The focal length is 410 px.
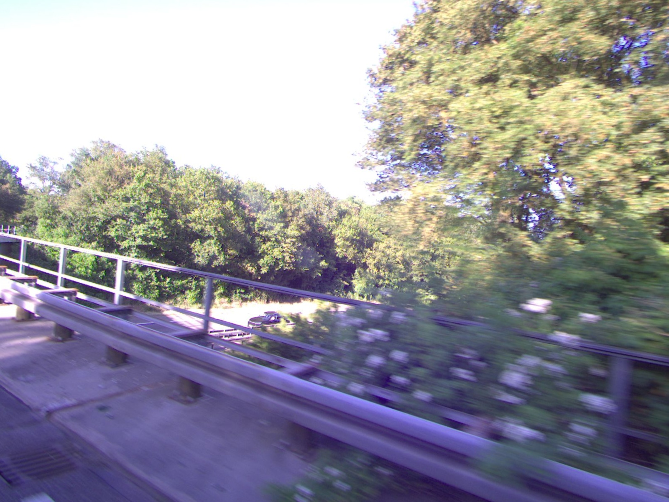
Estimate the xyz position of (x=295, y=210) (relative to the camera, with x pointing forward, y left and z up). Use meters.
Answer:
(59.88, 5.57, 5.55)

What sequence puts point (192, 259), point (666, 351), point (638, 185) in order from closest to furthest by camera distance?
point (666, 351) < point (638, 185) < point (192, 259)

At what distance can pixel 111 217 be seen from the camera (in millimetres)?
44922

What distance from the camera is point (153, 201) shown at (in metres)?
45.0

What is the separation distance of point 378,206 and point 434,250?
43.3 feet

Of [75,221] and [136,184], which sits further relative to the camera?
[136,184]

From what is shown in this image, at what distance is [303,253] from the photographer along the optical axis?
59.6m

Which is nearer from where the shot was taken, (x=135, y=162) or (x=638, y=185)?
(x=638, y=185)

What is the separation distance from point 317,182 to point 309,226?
8.79 m

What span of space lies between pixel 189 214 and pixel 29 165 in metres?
15.4

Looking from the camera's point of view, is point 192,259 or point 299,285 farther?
point 299,285

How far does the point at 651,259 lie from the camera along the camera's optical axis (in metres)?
4.45

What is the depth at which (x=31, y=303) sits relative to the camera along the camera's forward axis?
207 inches

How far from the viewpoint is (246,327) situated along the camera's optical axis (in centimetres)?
3508

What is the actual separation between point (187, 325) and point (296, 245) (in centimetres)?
2092

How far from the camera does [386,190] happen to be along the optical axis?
16.5 metres

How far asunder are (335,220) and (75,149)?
3724cm

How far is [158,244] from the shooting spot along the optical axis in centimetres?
4477

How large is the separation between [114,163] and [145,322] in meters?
18.1

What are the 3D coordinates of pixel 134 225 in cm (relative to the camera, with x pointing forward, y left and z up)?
(4560, 2150, 260)

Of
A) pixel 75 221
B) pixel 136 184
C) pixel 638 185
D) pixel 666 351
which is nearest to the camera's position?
pixel 666 351

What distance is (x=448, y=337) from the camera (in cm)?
367

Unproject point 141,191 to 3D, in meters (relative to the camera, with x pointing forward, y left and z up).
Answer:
(44.98, 20.37, 6.01)
